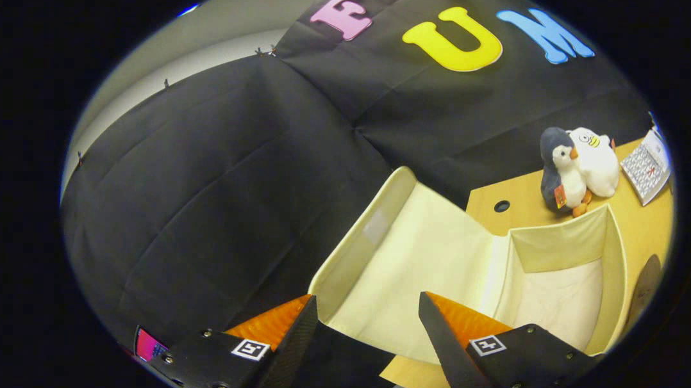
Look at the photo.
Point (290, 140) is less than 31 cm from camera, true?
No.
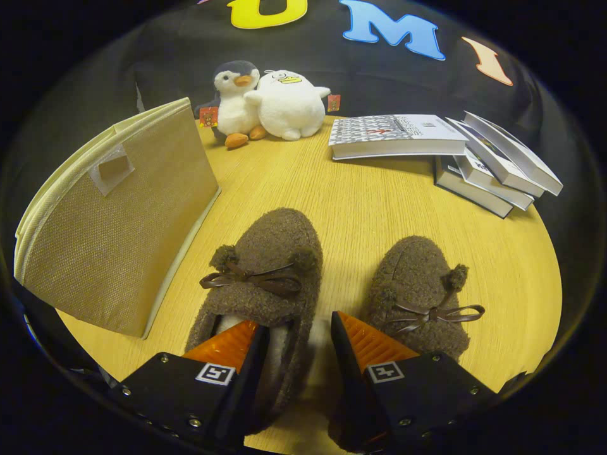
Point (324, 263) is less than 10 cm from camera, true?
No.
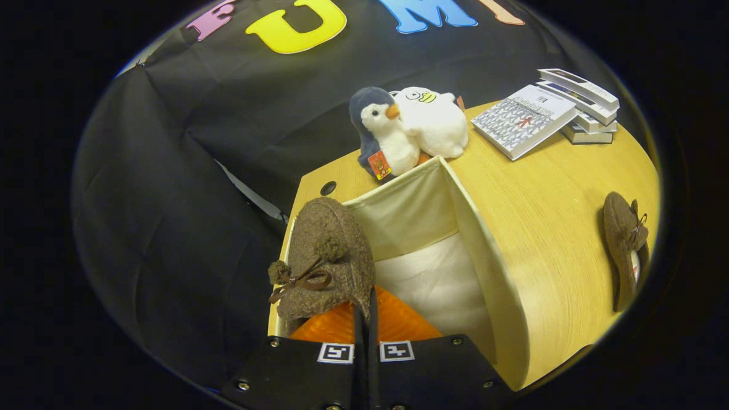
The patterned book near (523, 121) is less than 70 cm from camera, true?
Yes.
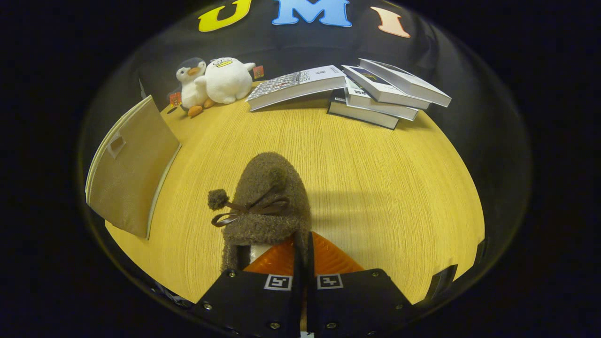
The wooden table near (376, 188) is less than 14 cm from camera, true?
No.
